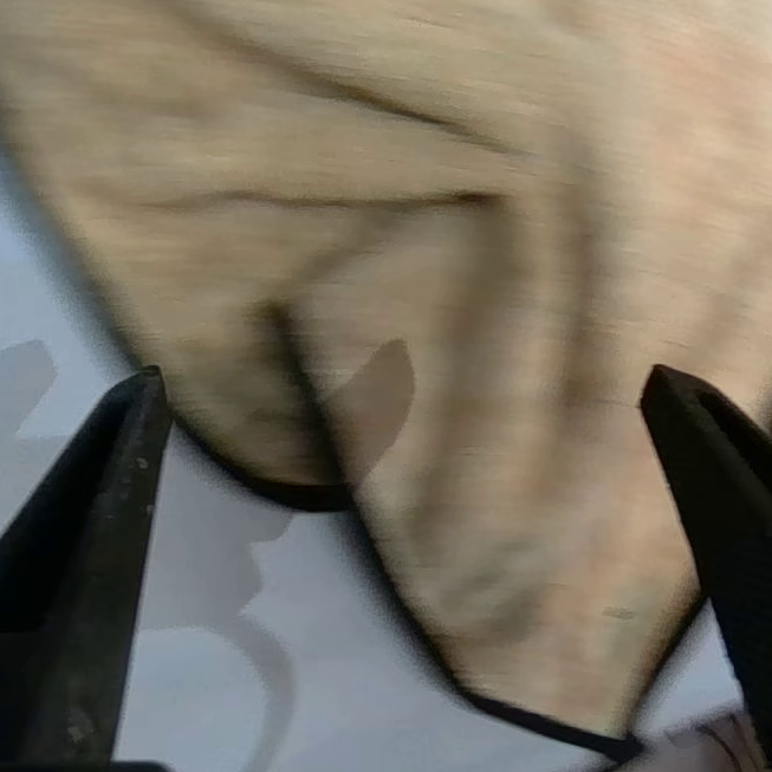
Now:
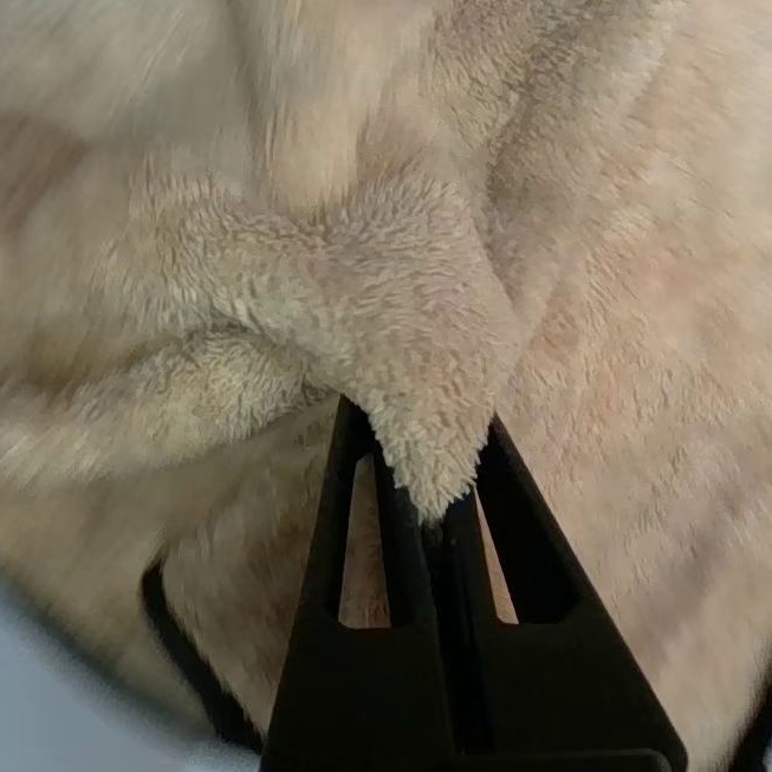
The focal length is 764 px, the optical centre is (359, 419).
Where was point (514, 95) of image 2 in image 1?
out of view
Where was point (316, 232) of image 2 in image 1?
out of view
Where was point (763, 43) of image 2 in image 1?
out of view
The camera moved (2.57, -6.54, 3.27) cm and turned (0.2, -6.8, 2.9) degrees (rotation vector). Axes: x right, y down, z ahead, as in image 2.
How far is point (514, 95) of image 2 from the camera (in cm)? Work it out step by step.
Same point in image 1: out of view, so can't triangulate
Depth by eye ≈ 13.1 cm
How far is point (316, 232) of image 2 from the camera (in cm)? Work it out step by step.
Same point in image 1: out of view, so can't triangulate
Depth by eye ≈ 12.2 cm
